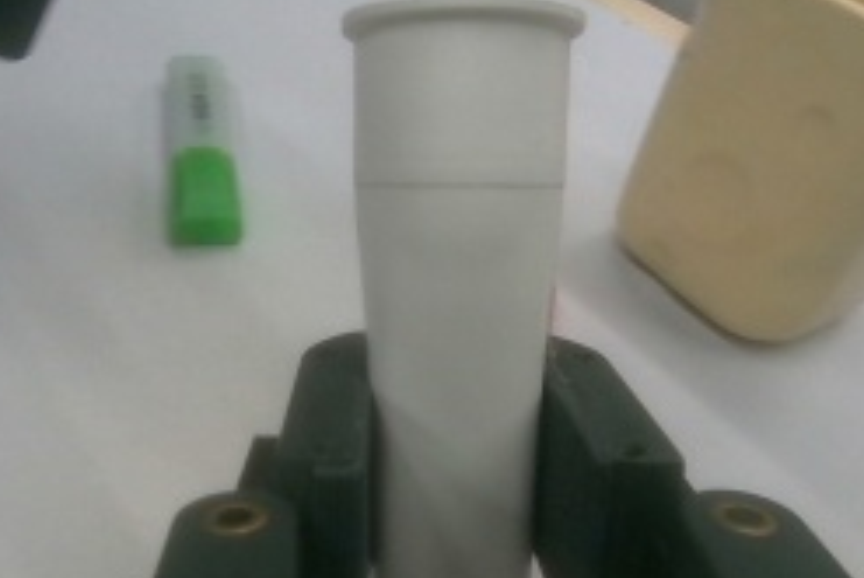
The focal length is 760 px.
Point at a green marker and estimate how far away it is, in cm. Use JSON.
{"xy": [197, 92], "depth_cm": 31.0}
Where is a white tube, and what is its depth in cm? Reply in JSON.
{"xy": [459, 54], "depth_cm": 7.3}
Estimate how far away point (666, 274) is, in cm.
27.9
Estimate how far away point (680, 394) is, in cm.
24.7
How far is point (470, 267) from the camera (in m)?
0.08
